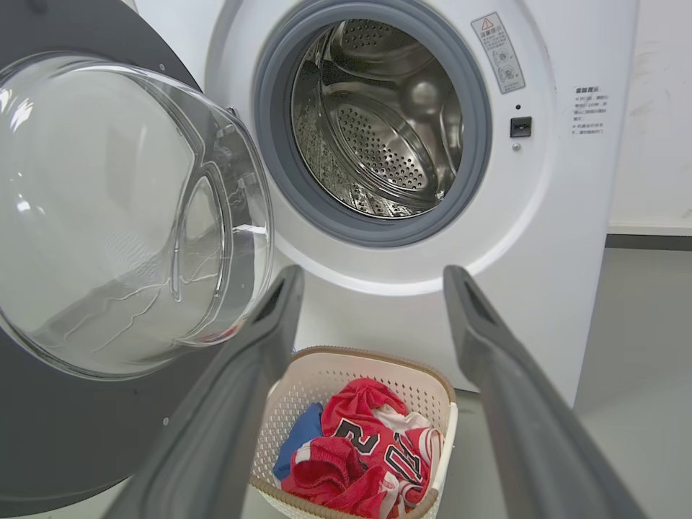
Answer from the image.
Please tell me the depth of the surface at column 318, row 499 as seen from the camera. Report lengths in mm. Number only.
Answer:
471
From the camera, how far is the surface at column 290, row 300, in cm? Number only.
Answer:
9.7
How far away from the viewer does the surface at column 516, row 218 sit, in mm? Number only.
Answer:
439
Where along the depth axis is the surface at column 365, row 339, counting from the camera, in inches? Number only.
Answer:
26.2
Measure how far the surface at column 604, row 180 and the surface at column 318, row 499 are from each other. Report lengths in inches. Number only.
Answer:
20.5
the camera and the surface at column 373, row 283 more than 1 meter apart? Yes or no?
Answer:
no
